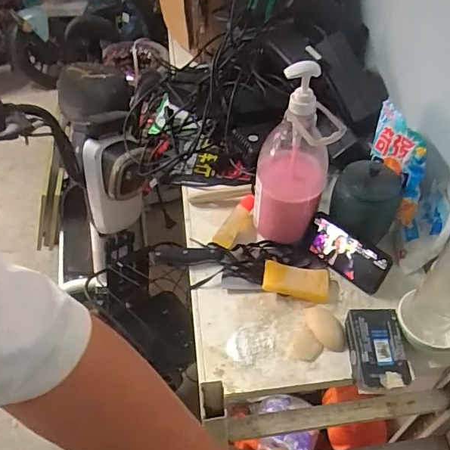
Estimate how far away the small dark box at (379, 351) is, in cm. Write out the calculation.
Opposite edges: (378, 309), (378, 393)
Physical size ~ 12.1 cm
Apparent size = 393 - 309 = 84 px
Focal length ~ 460 px
Distance = focal length * physical size / apparent size = 460 * 12.1 / 84 = 66.3 cm
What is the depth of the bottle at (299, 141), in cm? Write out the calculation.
Opposite edges: (316, 62), (261, 240)
Physical size ~ 28.6 cm
Apparent size = sqrt((316 - 261)**2 + (240 - 62)**2) = 186 px
Distance = focal length * physical size / apparent size = 460 * 28.6 / 186 = 70.7 cm
